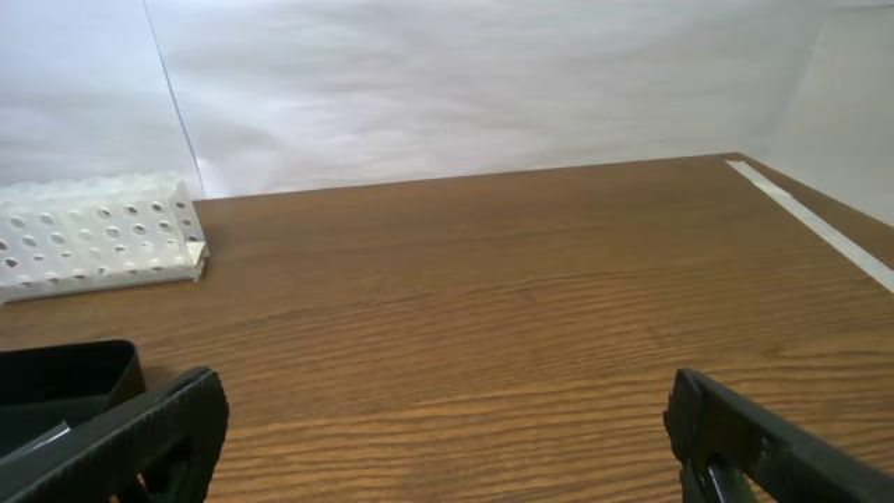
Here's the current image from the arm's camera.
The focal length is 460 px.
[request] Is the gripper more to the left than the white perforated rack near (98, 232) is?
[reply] No
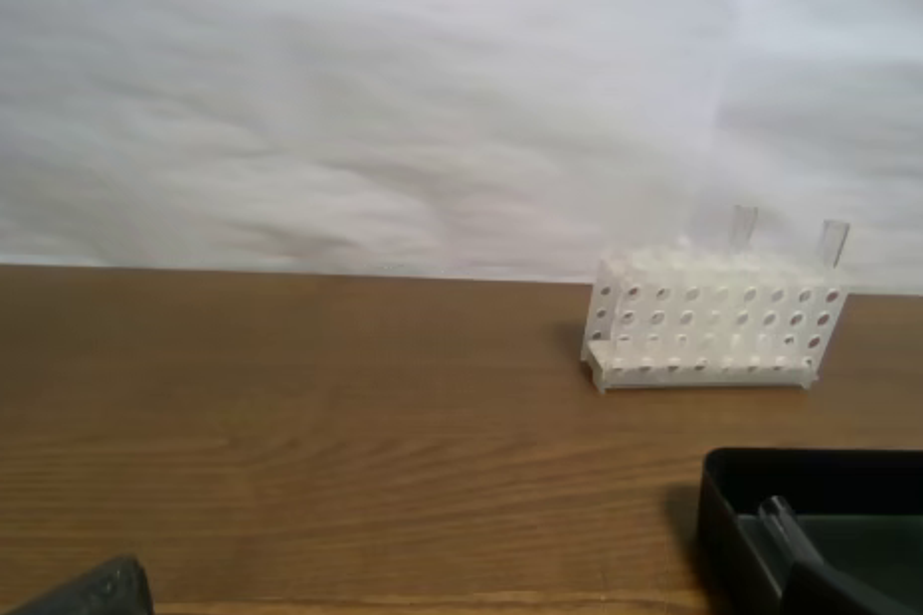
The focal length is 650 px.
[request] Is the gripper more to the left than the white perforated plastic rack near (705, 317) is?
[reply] Yes
